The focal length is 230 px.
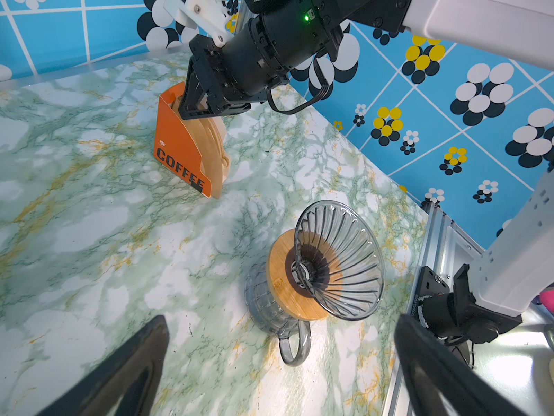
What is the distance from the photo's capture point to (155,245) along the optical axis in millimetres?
330

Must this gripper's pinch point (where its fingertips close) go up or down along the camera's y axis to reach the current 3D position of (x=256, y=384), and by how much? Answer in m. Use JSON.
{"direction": "down", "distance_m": 0.162}

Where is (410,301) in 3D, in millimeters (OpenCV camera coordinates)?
(263, 170, 465)

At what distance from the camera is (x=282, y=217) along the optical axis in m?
0.434

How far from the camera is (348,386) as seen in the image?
350mm

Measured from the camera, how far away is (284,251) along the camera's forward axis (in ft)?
0.926

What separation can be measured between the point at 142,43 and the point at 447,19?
0.572m

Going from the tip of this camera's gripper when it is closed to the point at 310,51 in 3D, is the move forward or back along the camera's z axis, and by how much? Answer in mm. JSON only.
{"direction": "forward", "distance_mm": 110}

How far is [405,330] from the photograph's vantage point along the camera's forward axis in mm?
90

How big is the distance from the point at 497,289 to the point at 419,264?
0.210m

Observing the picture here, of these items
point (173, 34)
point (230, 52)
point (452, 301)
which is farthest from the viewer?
point (173, 34)

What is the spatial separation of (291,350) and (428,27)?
370mm

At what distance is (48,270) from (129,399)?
0.944 ft

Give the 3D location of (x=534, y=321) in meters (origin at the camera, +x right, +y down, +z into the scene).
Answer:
(0.629, 0.261, 0.578)

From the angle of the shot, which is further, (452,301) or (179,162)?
(452,301)

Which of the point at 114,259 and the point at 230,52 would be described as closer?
the point at 230,52

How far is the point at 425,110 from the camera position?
54.4 centimetres

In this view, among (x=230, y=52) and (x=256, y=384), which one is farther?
(x=256, y=384)

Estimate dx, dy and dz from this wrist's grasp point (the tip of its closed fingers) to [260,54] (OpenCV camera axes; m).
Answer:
(-0.016, -0.182, 0.118)

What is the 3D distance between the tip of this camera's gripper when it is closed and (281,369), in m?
0.278

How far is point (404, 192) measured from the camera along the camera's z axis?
621 millimetres

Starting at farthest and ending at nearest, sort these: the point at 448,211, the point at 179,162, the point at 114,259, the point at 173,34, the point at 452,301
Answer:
the point at 448,211 → the point at 173,34 → the point at 452,301 → the point at 179,162 → the point at 114,259

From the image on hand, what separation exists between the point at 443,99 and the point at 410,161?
0.159 m

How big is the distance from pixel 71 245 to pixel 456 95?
73.3 centimetres

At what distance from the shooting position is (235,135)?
477 millimetres

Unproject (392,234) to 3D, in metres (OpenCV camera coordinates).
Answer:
(0.261, 0.054, 0.529)

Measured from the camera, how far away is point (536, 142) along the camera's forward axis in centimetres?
46.3
